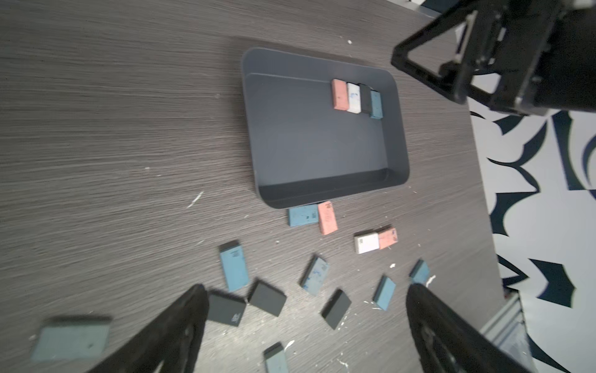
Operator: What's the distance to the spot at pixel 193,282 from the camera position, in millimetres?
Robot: 233 mm.
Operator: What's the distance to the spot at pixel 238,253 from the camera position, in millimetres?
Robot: 249 mm.
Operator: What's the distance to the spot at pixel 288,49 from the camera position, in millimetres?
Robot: 321 mm.
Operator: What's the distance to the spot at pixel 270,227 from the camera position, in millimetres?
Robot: 280 mm.
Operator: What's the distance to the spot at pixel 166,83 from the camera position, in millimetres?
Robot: 242 mm.
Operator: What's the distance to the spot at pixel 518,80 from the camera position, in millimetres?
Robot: 128 mm.
